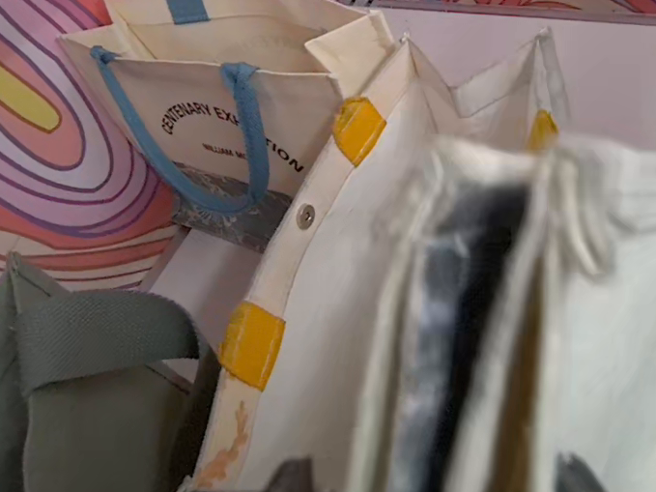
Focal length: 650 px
Which is nearer to us in this shot, point (289,33) or point (335,51)? point (335,51)
Let me know the depth of point (260,95). Report lengths in cm. Digits only. 51
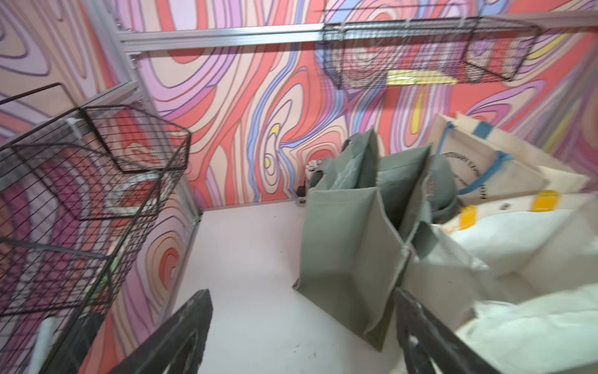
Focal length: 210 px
Which is nearer to us in this shot, point (410,25) or point (548,226)? point (548,226)
Let me know the depth of point (326,325). Report lengths in cm. Digits only. 42
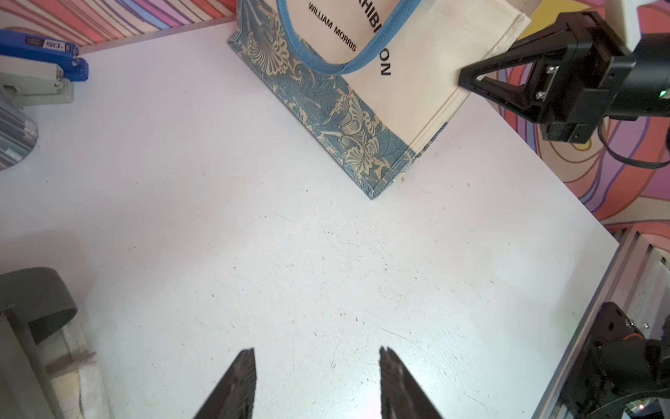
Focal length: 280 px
Which is nearer to us in this shot, point (422,414) or point (399,156)? point (422,414)
Let me know the depth of point (491,329). Report lengths in cm. Digits only. 40
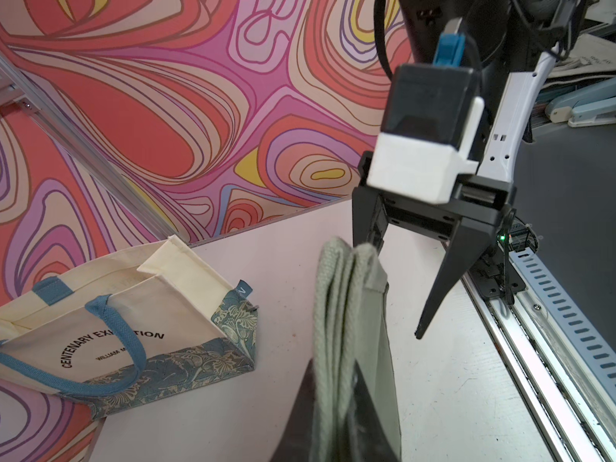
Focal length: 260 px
Which is nearer to us in this shot, point (201,417) or point (265,284)? point (201,417)
Let me know the depth of point (496,171). Report lengths in cm. Digits only. 36
